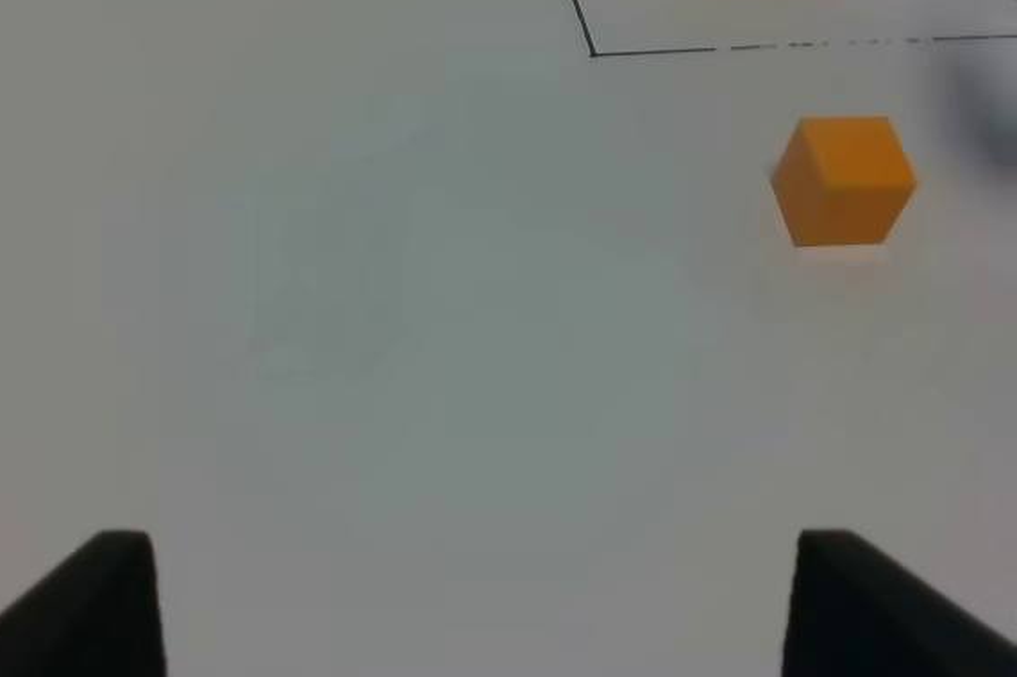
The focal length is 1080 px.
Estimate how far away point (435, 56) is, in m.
0.540
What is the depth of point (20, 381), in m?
0.409
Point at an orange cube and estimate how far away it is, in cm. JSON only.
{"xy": [844, 183], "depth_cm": 45.5}
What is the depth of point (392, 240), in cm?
46.5
